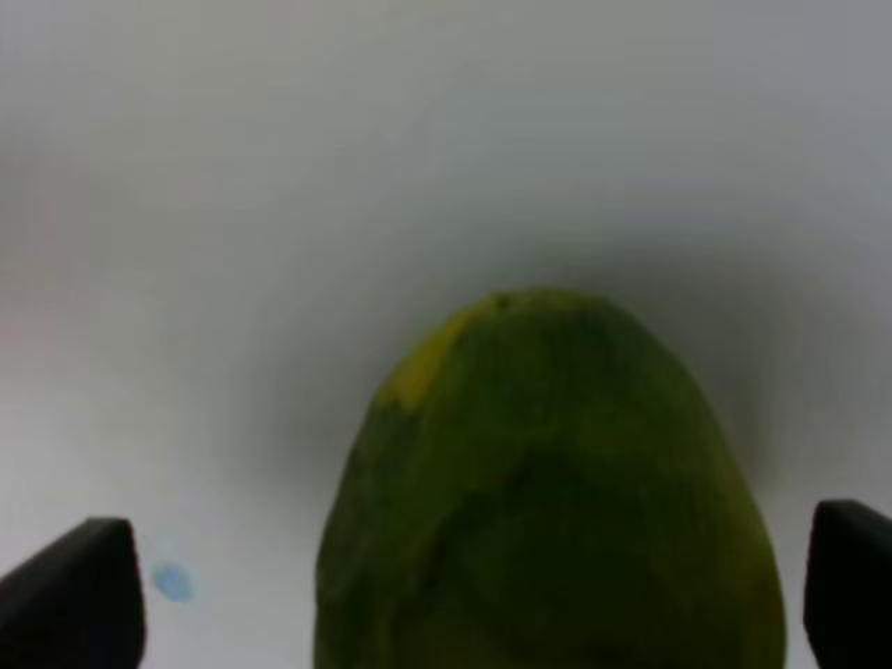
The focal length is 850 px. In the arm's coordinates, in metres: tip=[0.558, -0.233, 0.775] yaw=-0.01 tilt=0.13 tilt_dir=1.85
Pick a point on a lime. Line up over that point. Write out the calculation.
Lime: at (544, 487)
Going straight down, the gripper lands at: (467, 548)
Error right in the picture ≈ 0.009 m
Error up in the picture ≈ 0.016 m
Picture right, in the arm's axes = (cos(yaw), sin(yaw)) = (cos(-0.01), sin(-0.01)) = (1.000, -0.010)
Picture up, in the arm's axes = (-sin(yaw), cos(yaw)) = (0.010, 1.000)
Move = error right × picture right + error up × picture up = 0.009 × (1.000, -0.010) + 0.016 × (0.010, 1.000) = (0.009, 0.016) m
New position = tip + move = (0.558, -0.233) + (0.009, 0.016) = (0.567, -0.217) m
Distance to move = √(0.009² + 0.016²) = 0.018 m
Lined up to begin with (within 0.02 m)? 0.018 < 0.02, so yes
